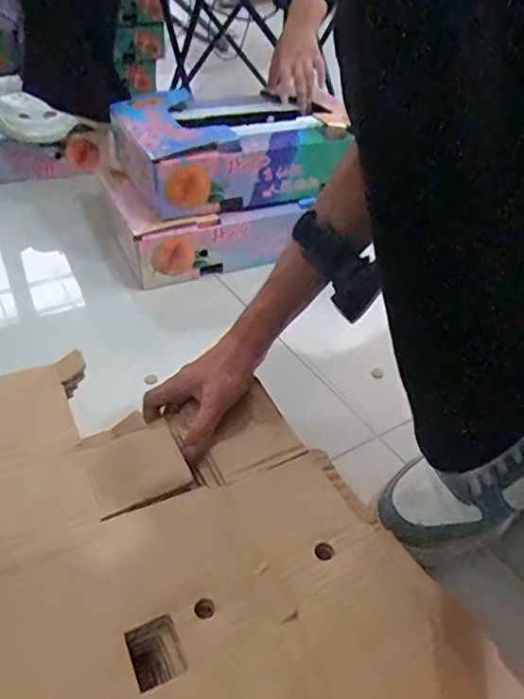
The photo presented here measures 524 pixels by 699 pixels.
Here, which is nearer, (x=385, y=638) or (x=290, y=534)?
(x=385, y=638)

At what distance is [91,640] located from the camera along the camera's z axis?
36.6 cm

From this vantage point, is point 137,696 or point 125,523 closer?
point 137,696

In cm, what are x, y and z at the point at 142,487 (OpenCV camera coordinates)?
(-10.0, 11.5, 46.4)

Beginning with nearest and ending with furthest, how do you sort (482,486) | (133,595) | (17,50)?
(133,595), (482,486), (17,50)

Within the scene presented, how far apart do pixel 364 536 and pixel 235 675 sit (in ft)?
0.45

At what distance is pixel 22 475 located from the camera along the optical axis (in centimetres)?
46.2

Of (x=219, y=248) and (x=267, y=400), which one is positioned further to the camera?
(x=219, y=248)

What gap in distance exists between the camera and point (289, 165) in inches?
32.80

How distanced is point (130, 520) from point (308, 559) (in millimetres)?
143

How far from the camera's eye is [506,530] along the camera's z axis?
0.52m

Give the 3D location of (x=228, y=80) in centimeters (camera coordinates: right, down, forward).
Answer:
(-9.0, -71.8, 148.7)

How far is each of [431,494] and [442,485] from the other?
0.01 meters

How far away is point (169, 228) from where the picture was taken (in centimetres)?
79.8

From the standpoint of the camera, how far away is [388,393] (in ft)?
2.33

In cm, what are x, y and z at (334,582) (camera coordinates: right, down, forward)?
(5.2, 16.7, 39.9)

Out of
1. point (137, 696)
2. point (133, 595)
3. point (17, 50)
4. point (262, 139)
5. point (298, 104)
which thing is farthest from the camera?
point (17, 50)

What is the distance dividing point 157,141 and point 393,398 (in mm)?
468

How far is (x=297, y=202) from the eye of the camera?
34.16 inches

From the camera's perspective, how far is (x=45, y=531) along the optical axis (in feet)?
1.39

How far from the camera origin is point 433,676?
35.4 centimetres

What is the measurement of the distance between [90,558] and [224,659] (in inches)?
4.90

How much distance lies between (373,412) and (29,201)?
2.784 ft
